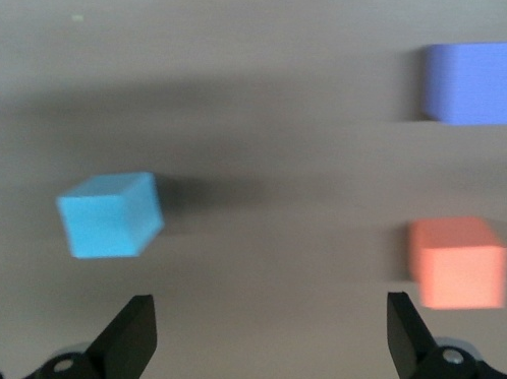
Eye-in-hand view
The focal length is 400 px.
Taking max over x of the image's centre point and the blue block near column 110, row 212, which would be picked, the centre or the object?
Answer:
The centre
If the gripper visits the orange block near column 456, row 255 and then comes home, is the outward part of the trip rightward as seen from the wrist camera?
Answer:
Yes
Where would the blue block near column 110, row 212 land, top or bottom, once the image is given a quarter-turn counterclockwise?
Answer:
Bottom
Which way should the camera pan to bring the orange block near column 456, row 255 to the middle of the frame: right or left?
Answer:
Right
